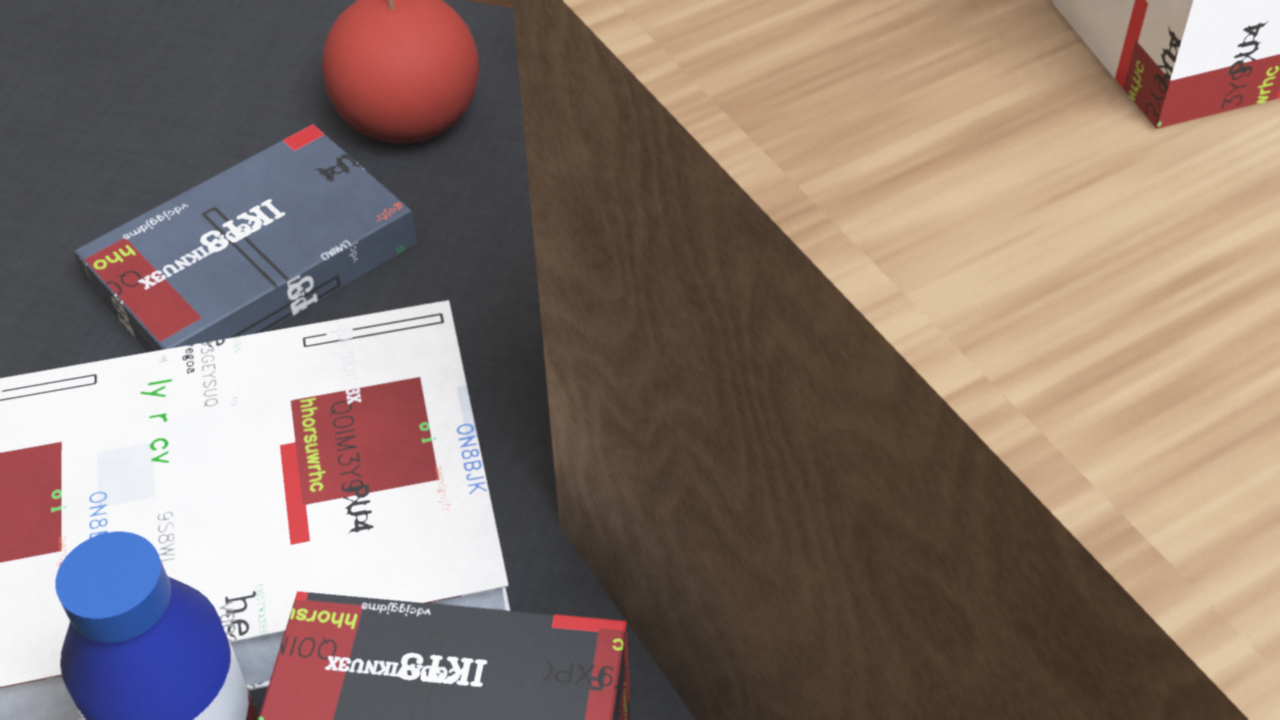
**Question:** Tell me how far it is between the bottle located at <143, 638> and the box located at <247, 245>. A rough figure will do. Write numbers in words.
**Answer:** twenty-seven centimetres

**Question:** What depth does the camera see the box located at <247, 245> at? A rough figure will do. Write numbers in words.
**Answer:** seventy-one centimetres

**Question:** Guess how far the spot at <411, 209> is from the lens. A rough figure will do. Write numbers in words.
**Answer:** seventy-six centimetres

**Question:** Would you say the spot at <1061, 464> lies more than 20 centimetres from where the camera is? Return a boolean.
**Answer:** true

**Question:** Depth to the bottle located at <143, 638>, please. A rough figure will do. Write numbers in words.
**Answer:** forty-eight centimetres

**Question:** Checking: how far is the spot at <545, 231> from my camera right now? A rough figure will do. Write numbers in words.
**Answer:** fifty-one centimetres

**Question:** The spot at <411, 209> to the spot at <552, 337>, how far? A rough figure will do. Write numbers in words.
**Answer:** twenty-three centimetres

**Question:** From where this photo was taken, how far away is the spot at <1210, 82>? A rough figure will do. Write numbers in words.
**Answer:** thirty-eight centimetres

